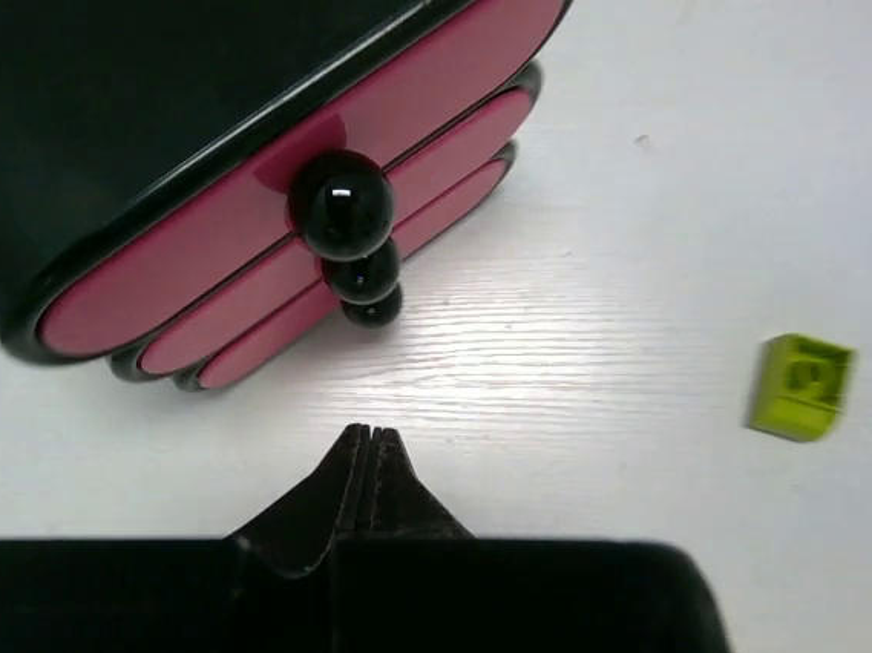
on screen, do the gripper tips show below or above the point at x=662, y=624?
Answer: The gripper tips appear above the point at x=662, y=624 in the camera image.
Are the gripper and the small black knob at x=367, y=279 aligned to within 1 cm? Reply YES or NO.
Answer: NO.
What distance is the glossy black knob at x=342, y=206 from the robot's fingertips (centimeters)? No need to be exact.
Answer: The glossy black knob at x=342, y=206 sits 6 cm from the gripper's fingertips.
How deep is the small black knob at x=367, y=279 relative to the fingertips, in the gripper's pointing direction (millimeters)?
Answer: The forward distance from the fingertips along the tool axis to the small black knob at x=367, y=279 is 82 mm.
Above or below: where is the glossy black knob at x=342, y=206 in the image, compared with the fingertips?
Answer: In the image, the glossy black knob at x=342, y=206 is above the fingertips.
